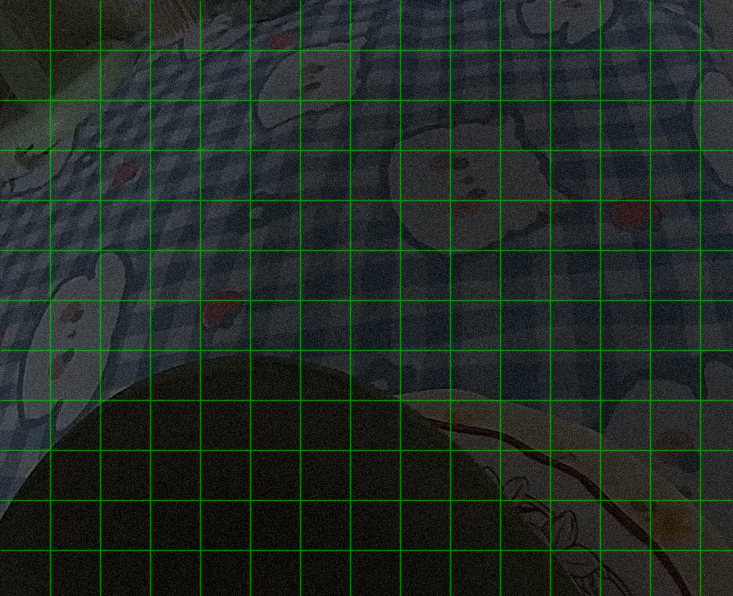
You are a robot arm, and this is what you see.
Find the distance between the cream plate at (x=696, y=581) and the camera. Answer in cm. Approx. 12.6 cm
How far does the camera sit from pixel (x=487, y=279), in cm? Approx. 25.7 cm
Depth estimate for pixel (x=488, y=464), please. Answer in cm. Approx. 15.8 cm
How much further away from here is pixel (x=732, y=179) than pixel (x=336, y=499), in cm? Approx. 15.6 cm
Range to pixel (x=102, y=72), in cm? Approx. 53.0 cm
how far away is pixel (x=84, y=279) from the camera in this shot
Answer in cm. Approx. 36.0 cm
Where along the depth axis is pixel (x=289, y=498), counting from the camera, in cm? Approx. 10.4 cm
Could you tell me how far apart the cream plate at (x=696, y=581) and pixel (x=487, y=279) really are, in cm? Approx. 15.4 cm
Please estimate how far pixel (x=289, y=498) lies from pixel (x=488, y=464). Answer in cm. Approx. 7.1 cm
